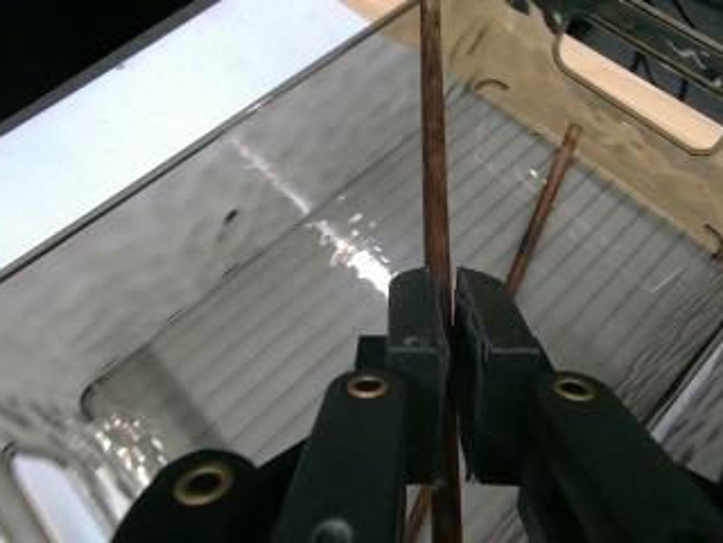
Which is nearer in depth, point column 57, row 279 or point column 202, row 292? -> point column 57, row 279
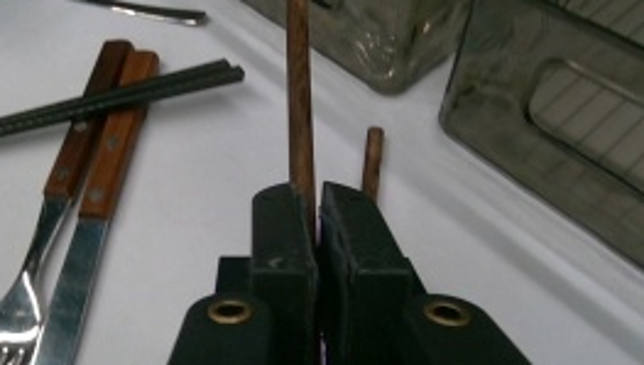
Which is nearer in depth, point column 1, row 172 or point column 148, row 295? -> point column 148, row 295
